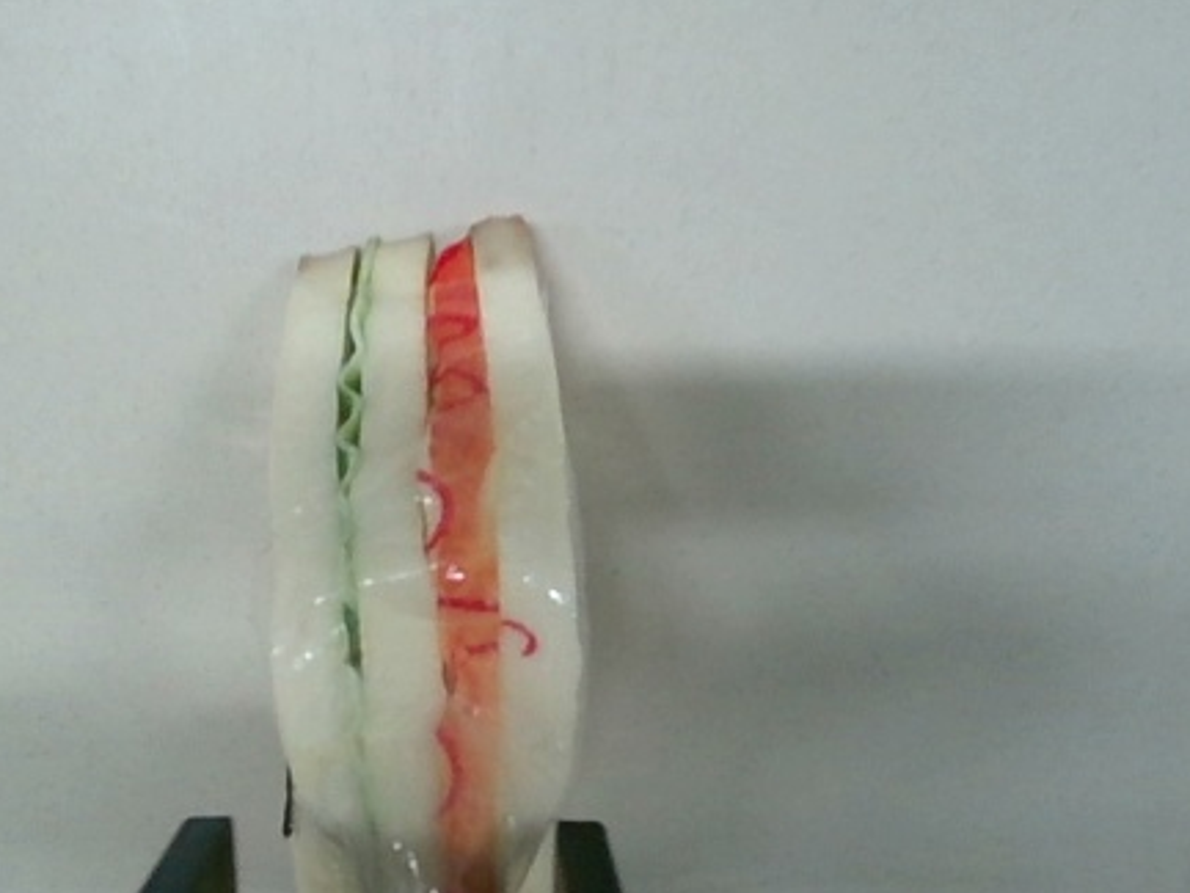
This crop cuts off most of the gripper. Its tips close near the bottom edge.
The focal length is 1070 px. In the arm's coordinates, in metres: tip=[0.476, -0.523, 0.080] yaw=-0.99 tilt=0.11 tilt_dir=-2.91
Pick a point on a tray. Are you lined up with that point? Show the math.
Tray: pixel (913, 265)
Spot straight below the gripper: (399, 869)
Offset right in the picture ~ 0.094 m
Offset up in the picture ~ 0.087 m
Picture right, in the arm's axes = (cos(yaw), sin(yaw)) = (cos(-0.99), sin(-0.99)) = (0.549, -0.836)
Picture up, in the arm's axes = (-sin(yaw), cos(yaw)) = (0.836, 0.549)
Move = offset right * picture right + offset up * picture up = 0.094 * (0.549, -0.836) + 0.087 * (0.836, 0.549) = (0.124, -0.031) m
New position = tip + move = (0.476, -0.523) + (0.124, -0.031) = (0.600, -0.554) m
Length of the move = sqrt(0.124**2 + (-0.031)**2) = 0.128 m
Lined up (within 0.02 m)? 0.128 >= 0.02, so no
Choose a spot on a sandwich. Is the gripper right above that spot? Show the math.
Sandwich: pixel (431, 627)
Spot straight below the gripper: (399, 869)
Offset right in the picture ~ 0.004 m
Offset up in the picture ~ 0.037 m
Picture right, in the arm's axes = (cos(yaw), sin(yaw)) = (cos(-0.99), sin(-0.99)) = (0.549, -0.836)
Picture up, in the arm's axes = (-sin(yaw), cos(yaw)) = (0.836, 0.549)
Move = offset right * picture right + offset up * picture up = 0.004 * (0.549, -0.836) + 0.037 * (0.836, 0.549) = (0.033, 0.017) m
New position = tip + move = (0.476, -0.523) + (0.033, 0.017) = (0.509, -0.506) m
Length of the move = sqrt(0.033**2 + 0.017**2) = 0.037 m
Lined up (within 0.02 m)? 0.037 >= 0.02, so no
